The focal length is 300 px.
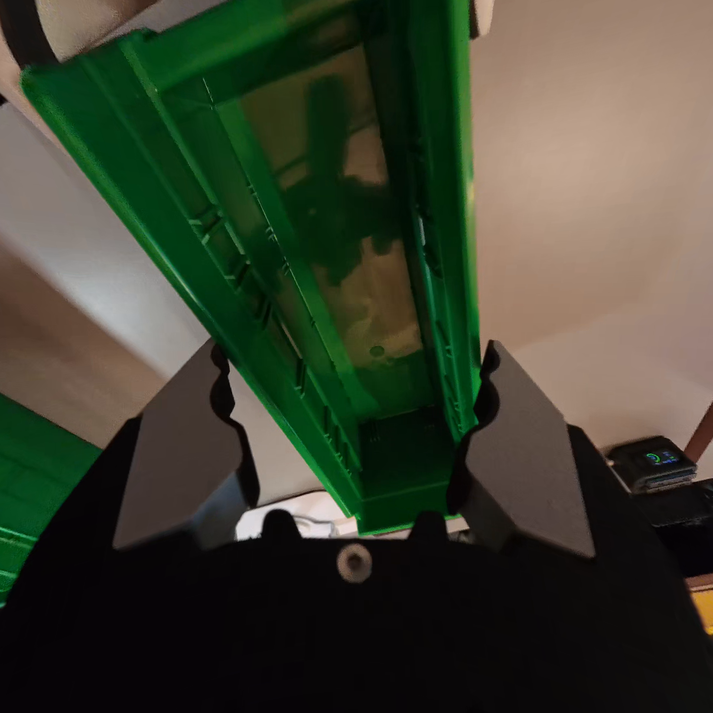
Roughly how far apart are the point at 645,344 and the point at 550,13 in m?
0.304

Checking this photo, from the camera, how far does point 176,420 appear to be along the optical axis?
8.2cm

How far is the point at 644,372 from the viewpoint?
1.114 ft

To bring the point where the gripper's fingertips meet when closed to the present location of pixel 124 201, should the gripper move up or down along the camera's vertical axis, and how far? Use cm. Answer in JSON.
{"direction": "up", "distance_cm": 3.2}

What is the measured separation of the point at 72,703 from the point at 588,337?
381 mm

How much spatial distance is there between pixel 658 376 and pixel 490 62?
376 mm

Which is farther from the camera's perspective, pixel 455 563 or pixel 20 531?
pixel 20 531

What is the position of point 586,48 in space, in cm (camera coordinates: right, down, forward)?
(12.8, -17.1, 16.6)

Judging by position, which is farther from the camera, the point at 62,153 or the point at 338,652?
the point at 62,153

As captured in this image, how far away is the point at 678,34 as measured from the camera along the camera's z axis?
165 mm

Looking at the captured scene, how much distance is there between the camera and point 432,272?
0.150m

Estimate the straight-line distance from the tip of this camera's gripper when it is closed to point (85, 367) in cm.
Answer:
28.2

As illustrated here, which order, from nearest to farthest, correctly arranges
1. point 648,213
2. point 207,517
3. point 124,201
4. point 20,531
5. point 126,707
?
point 126,707 < point 207,517 < point 124,201 < point 648,213 < point 20,531

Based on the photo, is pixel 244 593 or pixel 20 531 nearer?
pixel 244 593

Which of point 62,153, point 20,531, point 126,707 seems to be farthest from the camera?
point 20,531

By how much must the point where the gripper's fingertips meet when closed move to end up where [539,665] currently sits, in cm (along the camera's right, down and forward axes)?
(2.4, 5.6, -11.3)

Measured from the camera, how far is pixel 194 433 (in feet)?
0.257

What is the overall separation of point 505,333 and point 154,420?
29.2 centimetres

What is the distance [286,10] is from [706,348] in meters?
0.471

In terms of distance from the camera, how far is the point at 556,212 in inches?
8.70

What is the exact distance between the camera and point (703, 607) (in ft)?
3.642

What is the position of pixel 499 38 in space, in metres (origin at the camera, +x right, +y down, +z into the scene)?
(0.077, -0.171, 0.161)

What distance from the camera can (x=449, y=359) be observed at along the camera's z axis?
17.9 cm

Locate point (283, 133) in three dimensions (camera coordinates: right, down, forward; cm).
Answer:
(-3.9, -12.0, 16.2)

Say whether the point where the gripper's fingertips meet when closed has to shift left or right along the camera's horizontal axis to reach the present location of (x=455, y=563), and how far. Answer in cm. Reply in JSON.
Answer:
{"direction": "right", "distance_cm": 1.7}

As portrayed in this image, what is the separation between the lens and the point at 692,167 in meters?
0.208

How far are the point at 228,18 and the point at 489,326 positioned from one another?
26.3 cm
